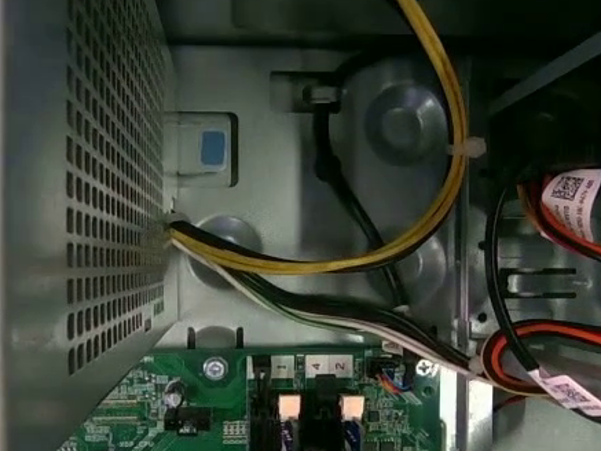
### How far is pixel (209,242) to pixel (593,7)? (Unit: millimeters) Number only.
129

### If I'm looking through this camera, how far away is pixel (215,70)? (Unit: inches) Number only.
7.9

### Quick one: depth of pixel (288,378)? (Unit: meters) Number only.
0.184

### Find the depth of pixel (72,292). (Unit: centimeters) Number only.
6.3

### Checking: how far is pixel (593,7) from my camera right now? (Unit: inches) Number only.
6.4

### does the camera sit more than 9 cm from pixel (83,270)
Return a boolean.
false

